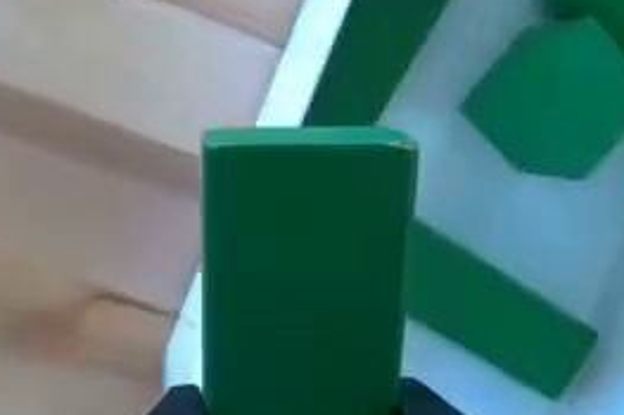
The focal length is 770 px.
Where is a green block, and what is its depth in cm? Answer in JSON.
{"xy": [307, 186], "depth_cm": 8.7}
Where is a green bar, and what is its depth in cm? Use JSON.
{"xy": [475, 307], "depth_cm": 23.3}
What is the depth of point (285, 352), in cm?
9.2
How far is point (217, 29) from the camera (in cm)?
21.4
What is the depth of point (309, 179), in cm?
8.7
